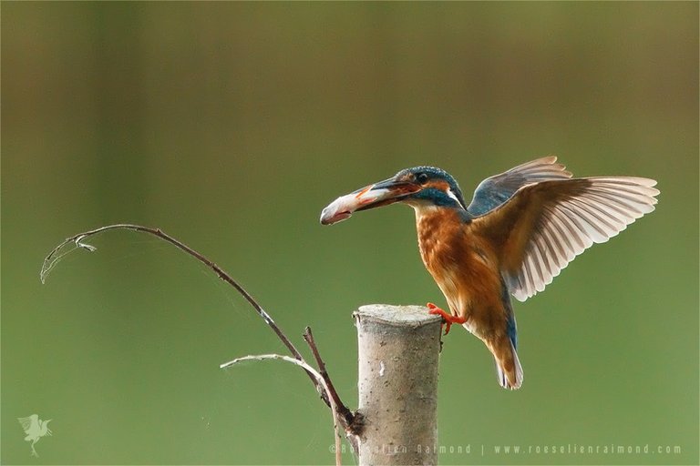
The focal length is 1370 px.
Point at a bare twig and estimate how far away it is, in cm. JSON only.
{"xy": [222, 275], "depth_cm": 67.2}
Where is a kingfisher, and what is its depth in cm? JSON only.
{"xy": [501, 238], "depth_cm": 75.5}
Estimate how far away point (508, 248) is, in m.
0.76
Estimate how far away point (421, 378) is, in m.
0.67
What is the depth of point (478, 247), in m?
0.75
